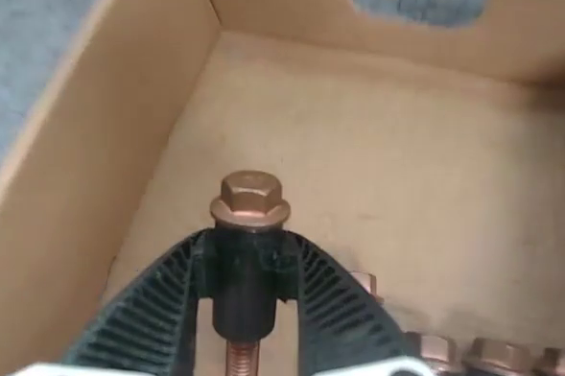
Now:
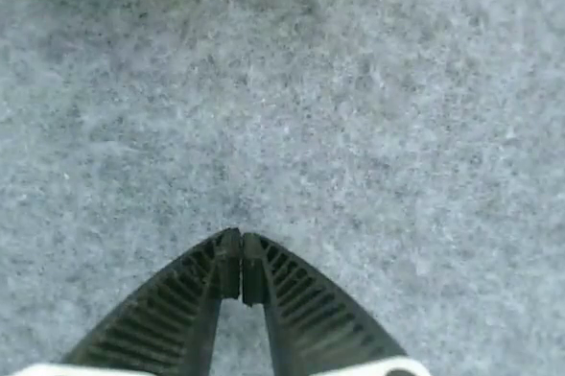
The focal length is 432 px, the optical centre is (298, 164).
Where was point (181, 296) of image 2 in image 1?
on the gripper
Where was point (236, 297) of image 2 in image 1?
on the gripper
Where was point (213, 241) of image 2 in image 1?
on the gripper
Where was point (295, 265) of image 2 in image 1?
on the gripper
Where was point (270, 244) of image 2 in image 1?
on the gripper
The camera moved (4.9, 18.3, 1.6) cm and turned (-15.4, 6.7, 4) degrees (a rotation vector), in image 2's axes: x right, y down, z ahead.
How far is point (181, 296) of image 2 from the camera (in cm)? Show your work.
In image 1: it moves with the camera, so can't triangulate
Depth ≈ 9.8 cm
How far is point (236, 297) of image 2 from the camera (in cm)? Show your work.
In image 1: it moves with the camera, so can't triangulate
Depth ≈ 11.9 cm
